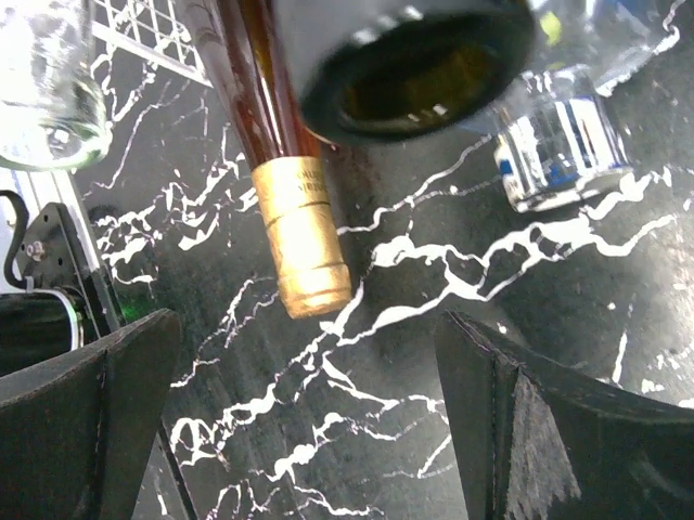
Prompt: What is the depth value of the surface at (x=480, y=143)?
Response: Close to 19.7cm.

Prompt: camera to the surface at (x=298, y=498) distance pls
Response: The camera is 23.5cm from the surface at (x=298, y=498).

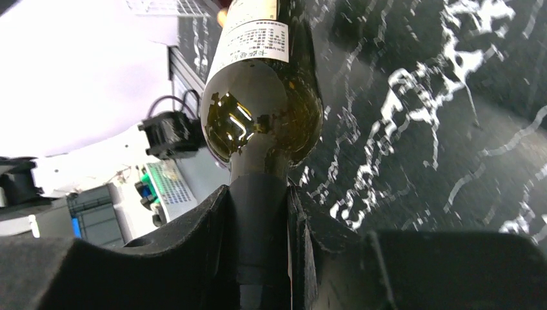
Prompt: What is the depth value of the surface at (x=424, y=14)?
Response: Close to 22.1cm.

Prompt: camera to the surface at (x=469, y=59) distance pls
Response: The camera is 20.4cm from the surface at (x=469, y=59).

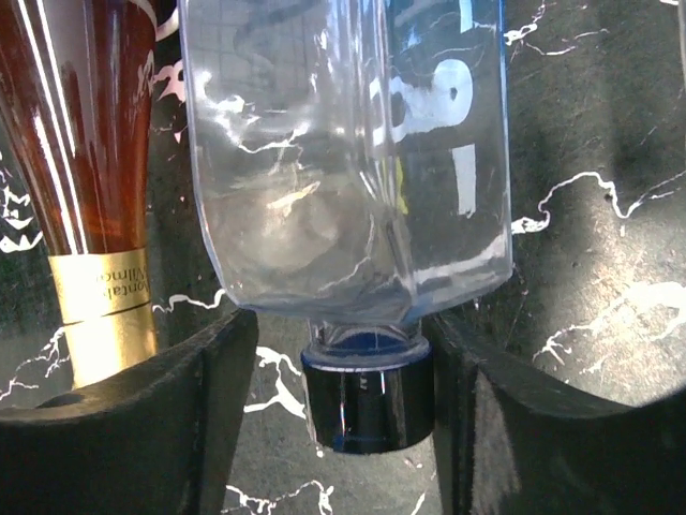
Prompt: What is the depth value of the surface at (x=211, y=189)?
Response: Close to 11.0cm.

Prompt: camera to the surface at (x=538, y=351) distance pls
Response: The camera is 14.7cm from the surface at (x=538, y=351).

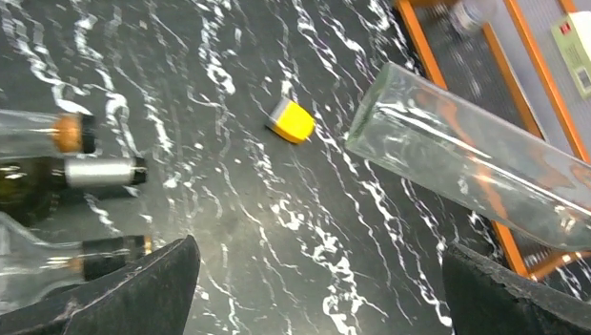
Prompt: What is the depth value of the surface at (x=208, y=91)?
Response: Close to 52.9cm.

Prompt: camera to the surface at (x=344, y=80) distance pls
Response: The camera is 61.0cm from the surface at (x=344, y=80).

